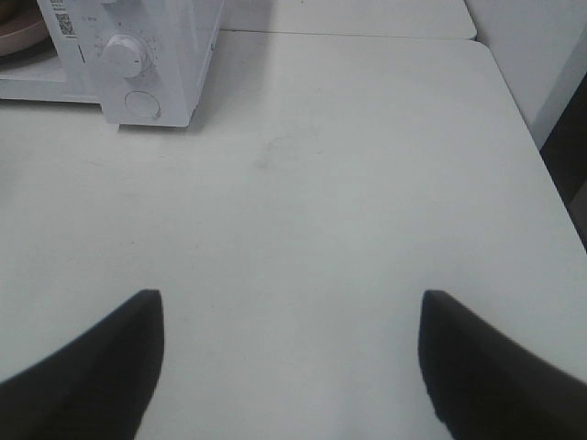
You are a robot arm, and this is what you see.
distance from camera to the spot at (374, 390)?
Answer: Depth: 0.349 m.
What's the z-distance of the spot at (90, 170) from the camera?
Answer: 0.492 m or so.
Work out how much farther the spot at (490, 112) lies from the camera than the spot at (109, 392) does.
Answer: The spot at (490, 112) sits 0.490 m further back.
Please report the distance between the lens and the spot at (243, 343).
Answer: 0.371 m, roughly.
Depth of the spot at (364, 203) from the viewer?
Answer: 0.470 m.
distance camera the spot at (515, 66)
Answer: Close to 0.628 m.
